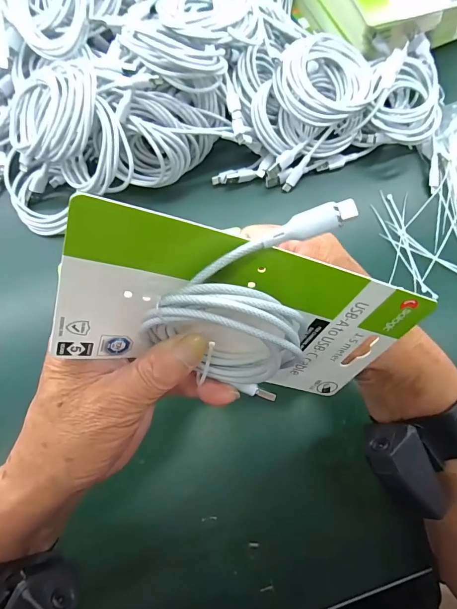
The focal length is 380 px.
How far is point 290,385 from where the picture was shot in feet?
0.81

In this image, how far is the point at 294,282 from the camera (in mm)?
188

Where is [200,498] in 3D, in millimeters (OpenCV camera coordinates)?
(-24, 169, 335)

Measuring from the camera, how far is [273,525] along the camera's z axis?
327 mm

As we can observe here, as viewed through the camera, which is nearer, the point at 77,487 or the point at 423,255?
the point at 77,487

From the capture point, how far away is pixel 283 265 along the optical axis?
7.00 inches

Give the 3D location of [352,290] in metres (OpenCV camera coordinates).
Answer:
(0.061, -0.007, 0.188)

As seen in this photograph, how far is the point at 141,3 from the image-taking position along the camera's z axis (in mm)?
368

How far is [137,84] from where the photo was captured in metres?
0.32

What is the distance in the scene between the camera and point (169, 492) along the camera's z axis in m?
0.33

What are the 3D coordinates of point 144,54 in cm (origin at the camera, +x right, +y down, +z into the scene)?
(-7.0, -20.8, 31.9)

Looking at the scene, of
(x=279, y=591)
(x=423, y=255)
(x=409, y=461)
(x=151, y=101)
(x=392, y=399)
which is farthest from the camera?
(x=423, y=255)

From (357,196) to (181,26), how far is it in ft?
0.77

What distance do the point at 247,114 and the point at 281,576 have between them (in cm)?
41.8

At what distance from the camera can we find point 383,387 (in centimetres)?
25.6

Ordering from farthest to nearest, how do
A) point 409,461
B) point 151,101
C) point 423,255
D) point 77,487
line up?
point 423,255, point 151,101, point 409,461, point 77,487

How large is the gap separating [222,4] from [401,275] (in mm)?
307

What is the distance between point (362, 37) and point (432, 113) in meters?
0.11

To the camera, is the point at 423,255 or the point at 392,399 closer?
the point at 392,399

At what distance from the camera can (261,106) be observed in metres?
0.38

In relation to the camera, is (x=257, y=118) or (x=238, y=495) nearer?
(x=238, y=495)

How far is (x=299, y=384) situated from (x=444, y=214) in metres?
0.28

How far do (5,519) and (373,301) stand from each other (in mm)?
221
